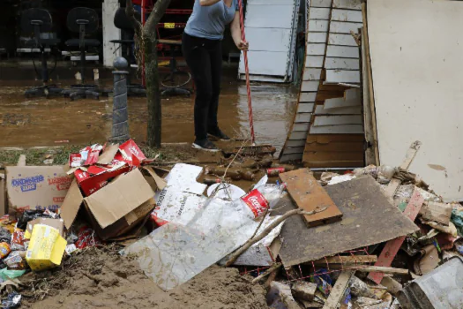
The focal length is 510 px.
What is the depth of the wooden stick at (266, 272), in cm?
329.5
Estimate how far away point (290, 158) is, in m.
5.551
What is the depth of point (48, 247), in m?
3.039
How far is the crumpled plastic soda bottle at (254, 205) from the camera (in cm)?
360.5
